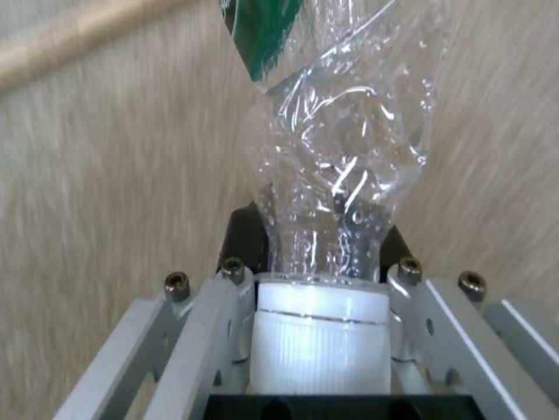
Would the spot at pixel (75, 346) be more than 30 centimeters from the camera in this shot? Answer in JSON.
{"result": false}
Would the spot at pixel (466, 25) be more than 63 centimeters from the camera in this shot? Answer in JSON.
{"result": false}
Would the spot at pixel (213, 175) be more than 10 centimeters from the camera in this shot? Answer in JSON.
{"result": true}
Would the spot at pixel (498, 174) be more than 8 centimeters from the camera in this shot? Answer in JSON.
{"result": true}
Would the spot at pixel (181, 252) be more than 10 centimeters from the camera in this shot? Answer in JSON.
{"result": true}
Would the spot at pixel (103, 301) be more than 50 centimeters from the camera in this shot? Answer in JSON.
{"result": false}
